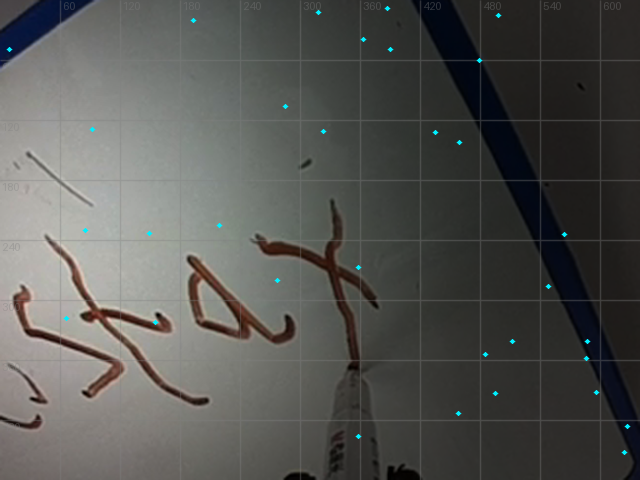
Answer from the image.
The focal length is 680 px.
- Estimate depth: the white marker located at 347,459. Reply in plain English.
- That's 10.6cm.
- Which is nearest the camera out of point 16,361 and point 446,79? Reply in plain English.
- Point 446,79 is closer to the camera.
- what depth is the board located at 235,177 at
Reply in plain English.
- Close to 13.0cm.
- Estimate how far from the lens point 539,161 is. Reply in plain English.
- Somewhere near 29.8cm.
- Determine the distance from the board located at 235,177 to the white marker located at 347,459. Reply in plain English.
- About 5.8cm, straight-line.
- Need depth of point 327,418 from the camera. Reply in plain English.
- About 17.8cm.
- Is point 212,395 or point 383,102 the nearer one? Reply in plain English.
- The nearer one is point 383,102.
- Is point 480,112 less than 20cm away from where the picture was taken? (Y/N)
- Y
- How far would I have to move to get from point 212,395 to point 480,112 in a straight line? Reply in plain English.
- I'd say 10.4cm.
